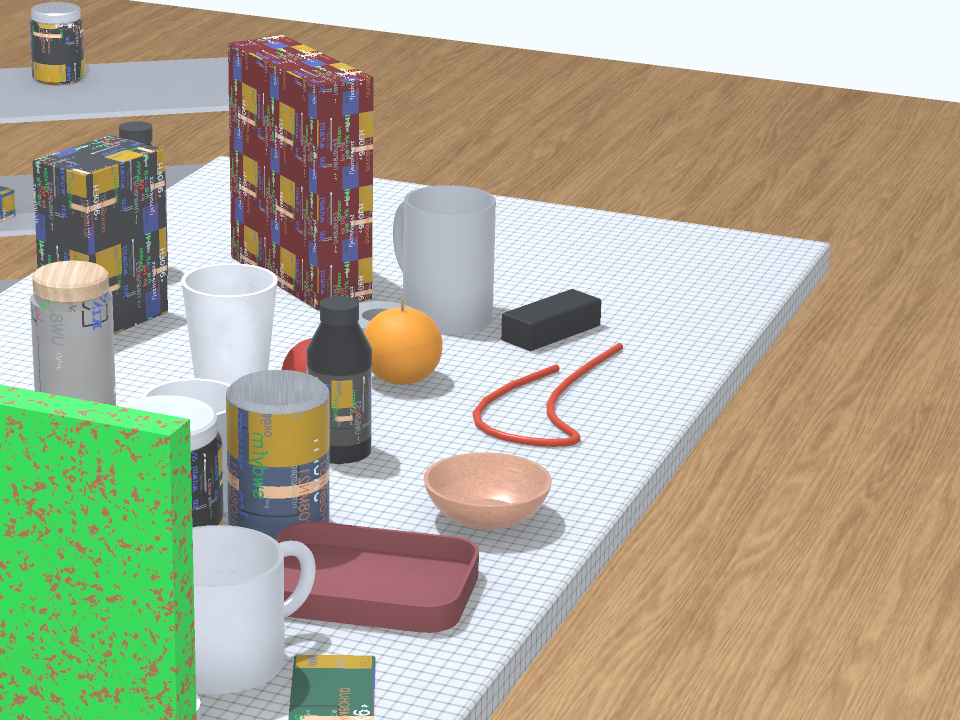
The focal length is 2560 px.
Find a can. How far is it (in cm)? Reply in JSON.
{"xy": [277, 450], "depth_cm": 181.4}
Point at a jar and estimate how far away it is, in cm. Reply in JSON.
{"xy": [73, 331], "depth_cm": 193.1}
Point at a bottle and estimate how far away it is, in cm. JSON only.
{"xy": [344, 377], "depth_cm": 195.3}
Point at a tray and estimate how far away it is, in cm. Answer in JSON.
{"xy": [382, 576], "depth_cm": 179.9}
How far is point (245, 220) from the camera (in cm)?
236.3
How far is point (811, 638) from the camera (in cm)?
372.3
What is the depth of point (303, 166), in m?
2.249
